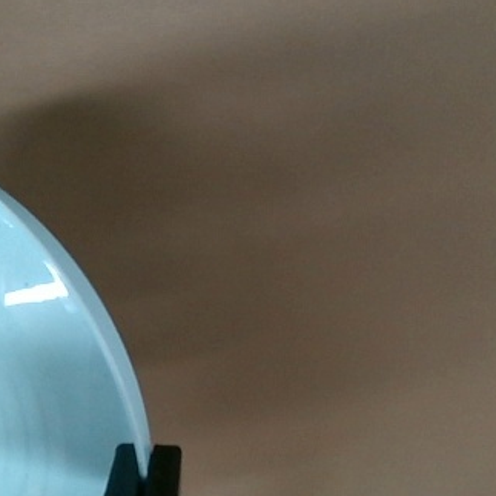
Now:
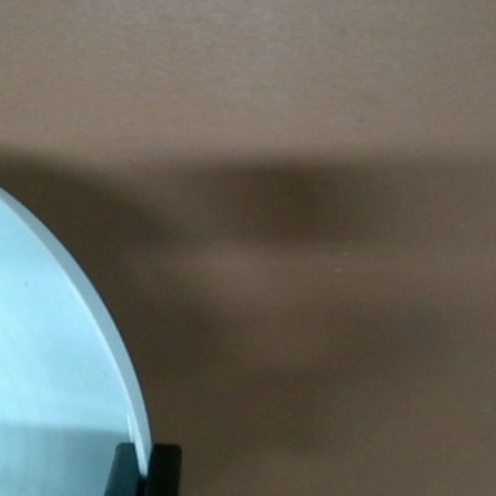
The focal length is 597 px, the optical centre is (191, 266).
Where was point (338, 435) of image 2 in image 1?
[405, 294]
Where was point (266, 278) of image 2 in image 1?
[359, 224]
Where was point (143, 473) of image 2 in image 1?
on the gripper
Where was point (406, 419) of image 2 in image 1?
[437, 278]
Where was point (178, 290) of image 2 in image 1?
[315, 241]
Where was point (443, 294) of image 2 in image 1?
[446, 212]
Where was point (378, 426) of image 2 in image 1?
[424, 284]
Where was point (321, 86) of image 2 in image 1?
[374, 127]
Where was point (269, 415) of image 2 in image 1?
[369, 293]
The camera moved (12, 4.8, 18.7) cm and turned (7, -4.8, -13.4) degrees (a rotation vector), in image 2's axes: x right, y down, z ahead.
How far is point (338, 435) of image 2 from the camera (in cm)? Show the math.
Match in image 1: (405, 294)
Lens distortion: small
With the camera's turn undone = (405, 294) rotated by (-7, 4.8, 13.4) degrees = (446, 427)
Disparity in x = 446 - 338 = 108 px
Pixels from centre = 446 - 191 = 255 px
Depth = (focal length * move right - pixels from centre * move ahead) / disparity = (597 * 12 - 255 * 18.7) / 108 = (7164 - 4768.5) / 108 = 2395.5 / 108 = 22.2 cm
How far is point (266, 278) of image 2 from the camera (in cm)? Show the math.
Match in image 1: (359, 224)
Lens distortion: small
With the camera's turn undone = (359, 224) rotated by (-7, 4.8, 13.4) degrees = (411, 344)
Disparity in x = 411 - 266 = 145 px
Pixels from centre = 411 - 191 = 220 px
Depth = (focal length * move right - pixels from centre * move ahead) / disparity = (597 * 12 - 220 * 18.7) / 145 = (7164 - 4114) / 145 = 3050 / 145 = 21.0 cm
